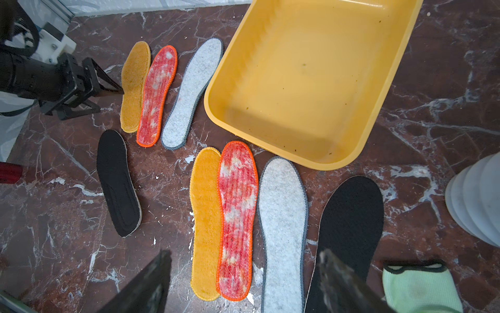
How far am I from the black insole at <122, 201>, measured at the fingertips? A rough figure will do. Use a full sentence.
From the end effector fingertips to the black insole at <122, 201> it is 14 inches.
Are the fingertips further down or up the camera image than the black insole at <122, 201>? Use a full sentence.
The fingertips are further down in the camera image.
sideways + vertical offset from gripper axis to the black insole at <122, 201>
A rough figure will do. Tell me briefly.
It's 10 inches to the left and 6 inches down.
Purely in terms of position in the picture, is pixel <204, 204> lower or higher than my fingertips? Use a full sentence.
Pixel <204, 204> is higher in the picture.
